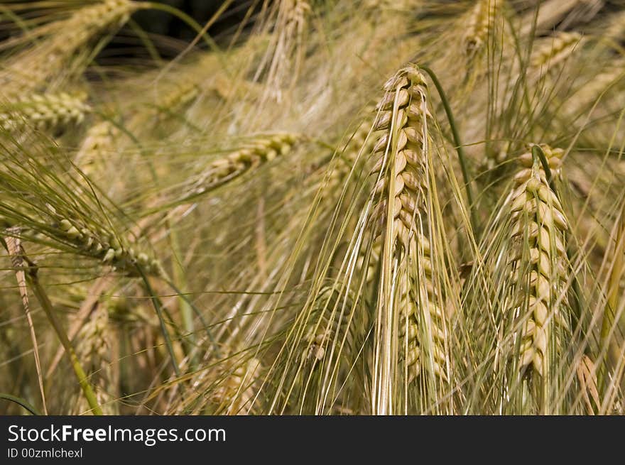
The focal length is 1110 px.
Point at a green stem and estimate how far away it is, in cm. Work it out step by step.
Position in the image: (457, 145)
Opposite edges: (428, 67), (476, 232)
Span in pixels = sqrt((476 - 428)^2 + (232 - 67)^2) = 172 px
Physical span ≈ 7.5 cm
Depth = focal length * physical span / span in pixels = 1110 * 7.5 / 172 = 48.4 cm
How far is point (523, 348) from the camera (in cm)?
38.8
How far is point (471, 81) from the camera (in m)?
0.584
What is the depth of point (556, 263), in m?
0.400
